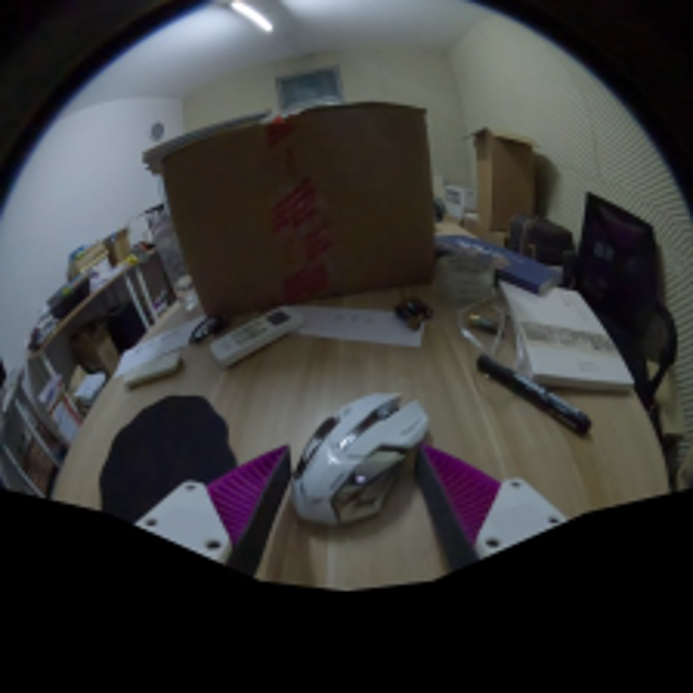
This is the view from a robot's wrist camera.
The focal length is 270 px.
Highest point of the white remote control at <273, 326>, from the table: 0.02 meters
